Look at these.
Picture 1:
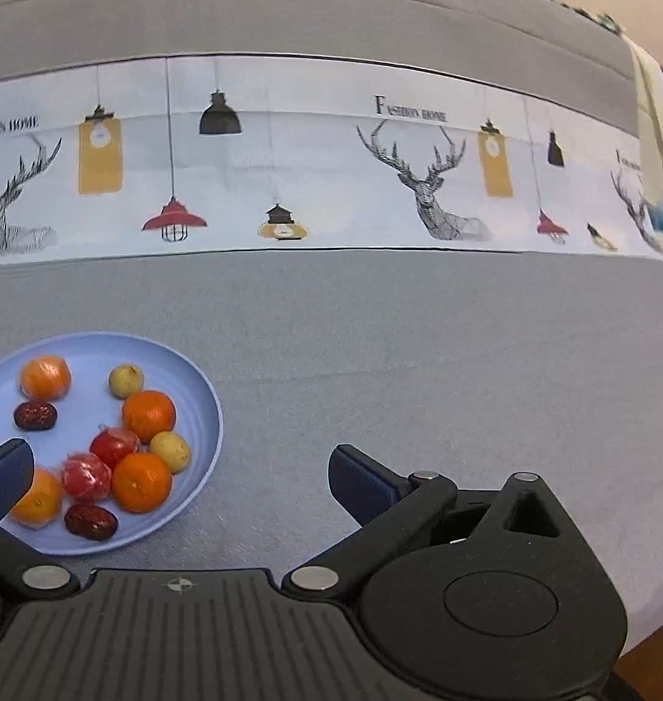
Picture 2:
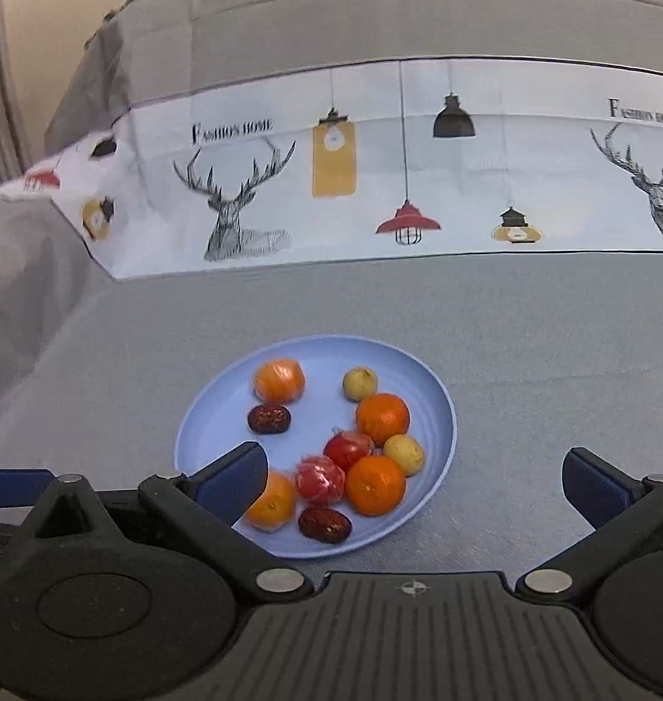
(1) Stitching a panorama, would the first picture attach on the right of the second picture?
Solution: yes
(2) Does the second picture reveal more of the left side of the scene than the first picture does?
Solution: yes
